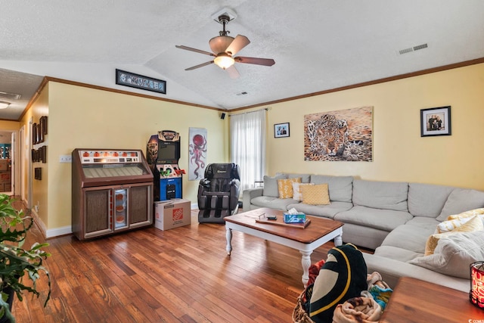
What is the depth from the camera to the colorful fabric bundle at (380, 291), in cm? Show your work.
Opposite edges: (367, 274), (388, 301)
Actual size across the line of sight ≈ 17.0 cm
Size in pixels = sqrt((388 - 367)^2 + (301 - 274)^2) = 34 px
Focal length ≈ 240 px
Depth = focal length * actual size / size in pixels = 240 * 17.0 / 34 = 120.0 cm
